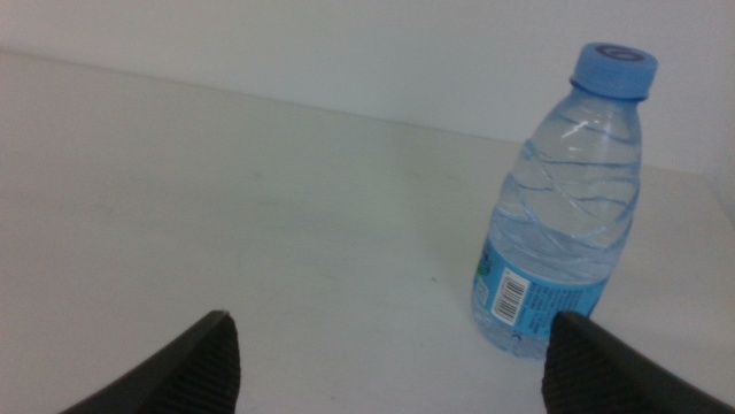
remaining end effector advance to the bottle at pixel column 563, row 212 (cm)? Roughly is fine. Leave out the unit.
10
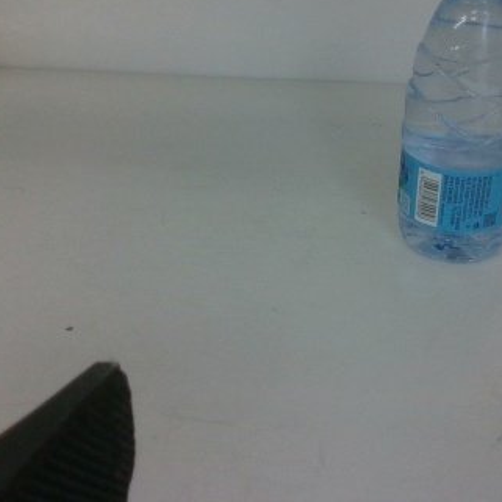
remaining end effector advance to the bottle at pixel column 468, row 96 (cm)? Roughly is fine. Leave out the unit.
23
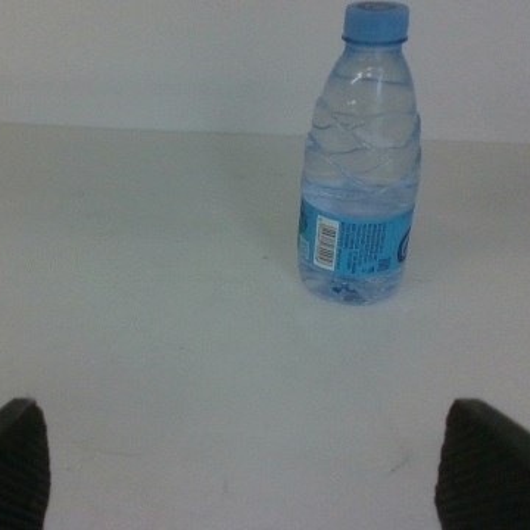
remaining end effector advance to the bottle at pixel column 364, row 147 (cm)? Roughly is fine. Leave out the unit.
23
